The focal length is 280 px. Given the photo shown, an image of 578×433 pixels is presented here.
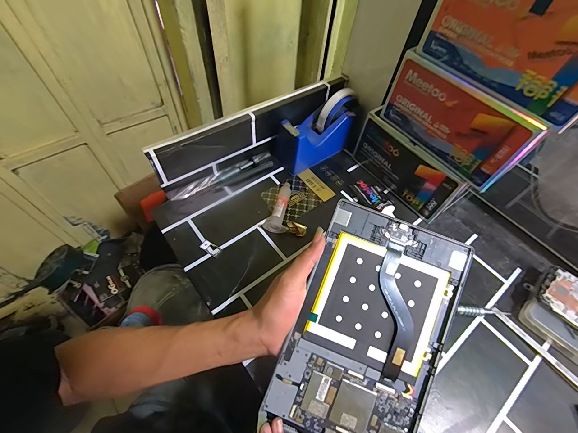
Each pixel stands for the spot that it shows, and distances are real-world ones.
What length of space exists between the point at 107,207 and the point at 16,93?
0.452 metres

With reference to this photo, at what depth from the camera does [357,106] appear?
18.35 inches

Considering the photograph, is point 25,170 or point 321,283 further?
point 25,170

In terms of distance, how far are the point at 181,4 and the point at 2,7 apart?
1.176ft

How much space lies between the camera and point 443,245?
0.290 metres

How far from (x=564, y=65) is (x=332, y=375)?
35.4cm

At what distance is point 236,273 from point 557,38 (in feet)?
1.303

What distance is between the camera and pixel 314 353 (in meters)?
0.281

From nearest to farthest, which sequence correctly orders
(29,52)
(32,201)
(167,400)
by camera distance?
(167,400) < (29,52) < (32,201)

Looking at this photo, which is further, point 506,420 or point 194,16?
point 194,16

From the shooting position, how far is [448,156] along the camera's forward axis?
360mm

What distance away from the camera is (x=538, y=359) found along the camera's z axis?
0.329 metres

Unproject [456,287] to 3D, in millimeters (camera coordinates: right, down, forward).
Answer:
(171, 73, 282)

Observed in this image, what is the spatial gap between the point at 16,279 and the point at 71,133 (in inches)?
23.95

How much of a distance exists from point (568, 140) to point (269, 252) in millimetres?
397

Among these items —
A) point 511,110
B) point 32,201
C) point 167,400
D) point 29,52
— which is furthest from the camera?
point 32,201

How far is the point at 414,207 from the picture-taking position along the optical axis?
0.433m

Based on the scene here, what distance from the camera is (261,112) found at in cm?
41.8

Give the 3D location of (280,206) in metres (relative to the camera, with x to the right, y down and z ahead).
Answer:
(-0.012, -0.014, 0.406)

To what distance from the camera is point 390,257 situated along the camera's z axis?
0.290 metres

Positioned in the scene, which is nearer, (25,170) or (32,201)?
(25,170)

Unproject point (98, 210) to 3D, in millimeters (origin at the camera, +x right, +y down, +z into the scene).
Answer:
(-705, -22, 1021)

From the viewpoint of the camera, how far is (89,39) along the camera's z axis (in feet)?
2.275
